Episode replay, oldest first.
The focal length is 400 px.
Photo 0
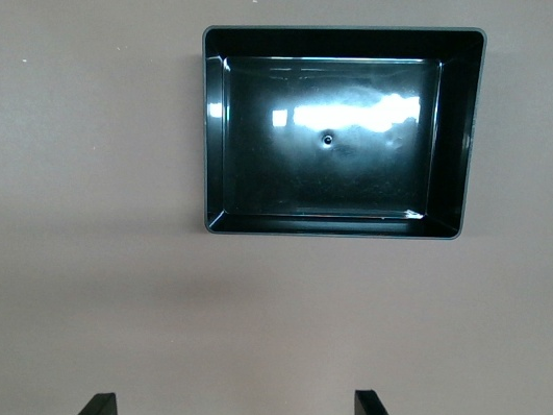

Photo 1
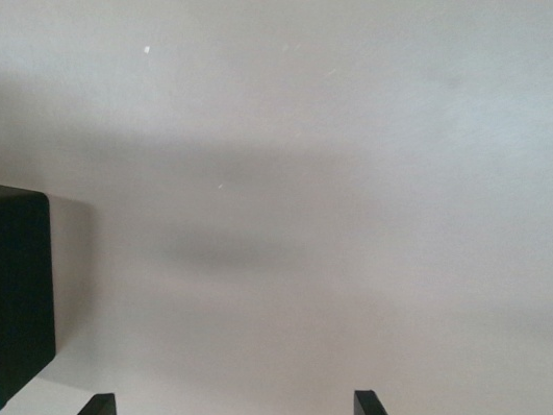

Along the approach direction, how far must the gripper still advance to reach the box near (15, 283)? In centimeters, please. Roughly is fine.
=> 27 centimeters forward.
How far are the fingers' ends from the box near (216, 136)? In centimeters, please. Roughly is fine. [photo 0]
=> Distance is 44 centimeters.
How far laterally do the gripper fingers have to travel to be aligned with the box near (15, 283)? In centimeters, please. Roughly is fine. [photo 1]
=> Roughly 25 centimeters to the left.
